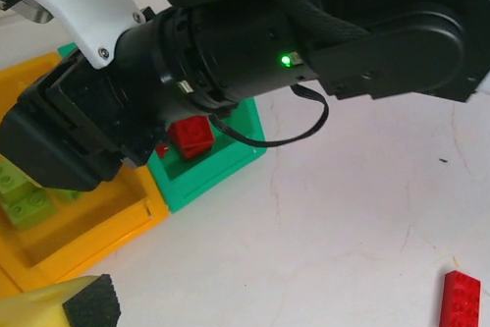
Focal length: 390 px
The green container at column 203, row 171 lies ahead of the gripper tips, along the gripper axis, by 25.4cm.
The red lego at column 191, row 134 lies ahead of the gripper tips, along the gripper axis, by 28.4cm.
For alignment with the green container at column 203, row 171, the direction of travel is left.
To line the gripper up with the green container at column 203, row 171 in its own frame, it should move 9.3cm to the left and 10.5cm down.
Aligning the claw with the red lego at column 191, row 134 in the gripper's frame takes 11.0cm to the left and 8.0cm down.
